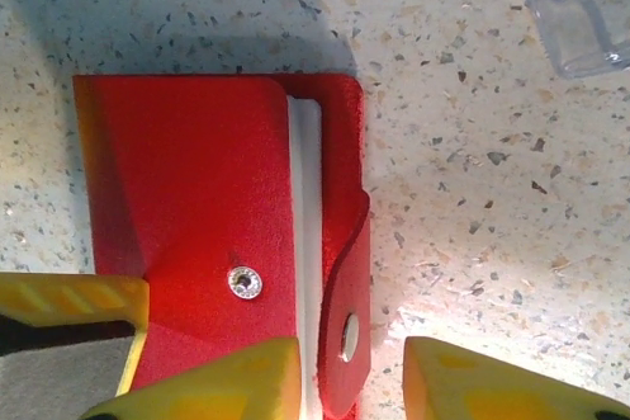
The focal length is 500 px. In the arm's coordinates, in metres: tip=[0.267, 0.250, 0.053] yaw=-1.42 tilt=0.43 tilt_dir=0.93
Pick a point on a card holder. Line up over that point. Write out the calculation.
Card holder: at (203, 198)
Where the gripper would land: (399, 282)
Gap right in the image ≈ -0.048 m
Gap up in the image ≈ 0.023 m
Image right, in the arm's axes = (cos(yaw), sin(yaw)) = (cos(-1.42), sin(-1.42)) = (0.150, -0.989)
Image up, in the arm's axes = (-sin(yaw), cos(yaw)) = (0.989, 0.150)
Move = gap right * image right + gap up * image up = -0.048 * (0.150, -0.989) + 0.023 * (0.989, 0.150) = (0.016, 0.051) m
New position = tip + move = (0.267, 0.250) + (0.016, 0.051) = (0.283, 0.301) m
Length of the move = sqrt(0.016^2 + 0.051^2) = 0.053 m
Lined up to begin with (within 0.02 m)? 0.053 >= 0.02, so no
